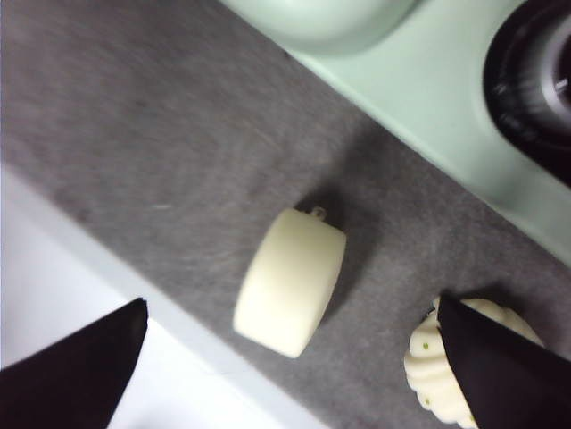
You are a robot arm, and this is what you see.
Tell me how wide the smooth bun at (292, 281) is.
36 millimetres
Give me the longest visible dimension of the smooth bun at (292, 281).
66 millimetres
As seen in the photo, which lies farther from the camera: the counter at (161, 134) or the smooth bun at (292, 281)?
The counter
